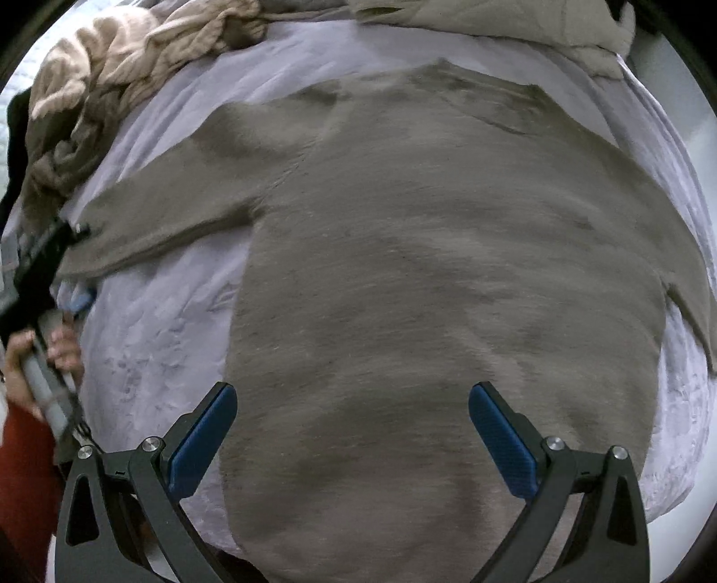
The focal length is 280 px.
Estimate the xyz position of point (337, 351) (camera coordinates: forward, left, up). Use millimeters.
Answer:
(168, 10, -29)

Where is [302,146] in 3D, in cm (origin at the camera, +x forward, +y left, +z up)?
(20.3, 4.3, 13.1)

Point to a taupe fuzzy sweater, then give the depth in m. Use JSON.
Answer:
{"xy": [448, 278], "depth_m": 0.171}

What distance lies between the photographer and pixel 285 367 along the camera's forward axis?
17.0cm

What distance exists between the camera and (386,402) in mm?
158

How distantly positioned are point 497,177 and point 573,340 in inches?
5.36

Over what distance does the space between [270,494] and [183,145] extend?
0.353m

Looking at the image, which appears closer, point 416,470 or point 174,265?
point 416,470

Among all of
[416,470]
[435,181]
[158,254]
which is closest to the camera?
[416,470]

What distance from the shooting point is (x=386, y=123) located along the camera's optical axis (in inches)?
7.77

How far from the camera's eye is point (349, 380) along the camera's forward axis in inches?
6.42

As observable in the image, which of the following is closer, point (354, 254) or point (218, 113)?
point (354, 254)

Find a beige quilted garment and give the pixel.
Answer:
[493,22]

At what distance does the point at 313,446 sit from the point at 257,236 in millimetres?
151

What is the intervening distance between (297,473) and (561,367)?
0.633 ft

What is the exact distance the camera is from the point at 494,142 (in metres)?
0.186

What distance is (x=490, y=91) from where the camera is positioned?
0.194 meters

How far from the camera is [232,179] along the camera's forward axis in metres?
0.214

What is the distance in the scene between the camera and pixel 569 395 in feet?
0.489

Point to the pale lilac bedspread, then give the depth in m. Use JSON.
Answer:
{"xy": [148, 341], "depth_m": 0.195}
